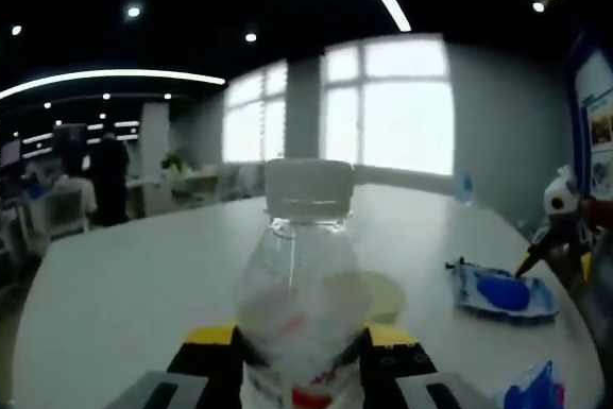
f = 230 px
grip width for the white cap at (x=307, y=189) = 2.0 centimeters
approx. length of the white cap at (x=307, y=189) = 3.0 centimeters
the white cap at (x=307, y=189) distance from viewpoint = 7.1 centimeters
